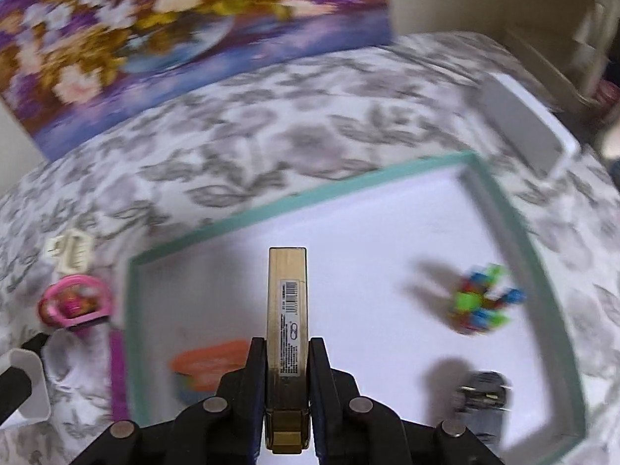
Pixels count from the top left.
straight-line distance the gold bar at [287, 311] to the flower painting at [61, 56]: 47 centimeters
